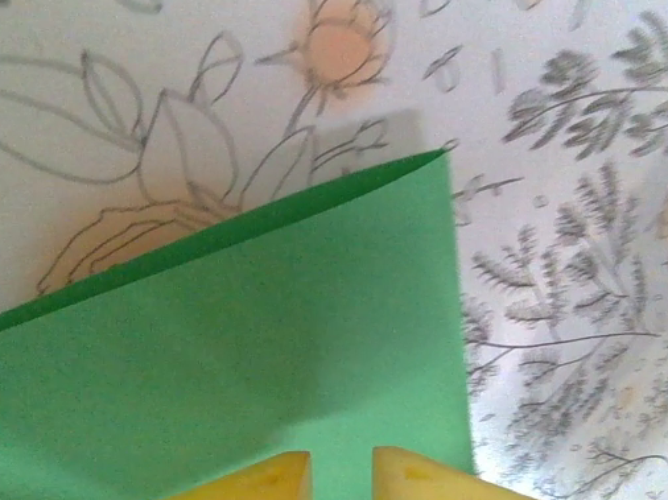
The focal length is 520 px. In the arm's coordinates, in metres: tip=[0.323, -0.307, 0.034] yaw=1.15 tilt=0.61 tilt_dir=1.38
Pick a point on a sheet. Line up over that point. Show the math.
Sheet: at (236, 351)
Going straight down, the gripper lands at: (300, 433)
Error right in the image ≈ -0.012 m
Error up in the image ≈ 0.023 m
Image right, in the arm's axes = (cos(yaw), sin(yaw)) = (cos(1.15), sin(1.15)) = (0.408, 0.913)
Image up, in the arm's axes = (-sin(yaw), cos(yaw)) = (-0.913, 0.408)
Move = error right × image right + error up × image up = -0.012 × (0.408, 0.913) + 0.023 × (-0.913, 0.408) = (-0.026, -0.002) m
Goal = tip + move = (0.323, -0.307) + (-0.026, -0.002) = (0.297, -0.309) m
Length of the move = √((-0.026)² + (-0.002)²) = 0.026 m
Lined up to begin with (within 0.02 m)? 0.026 ≥ 0.02, so no
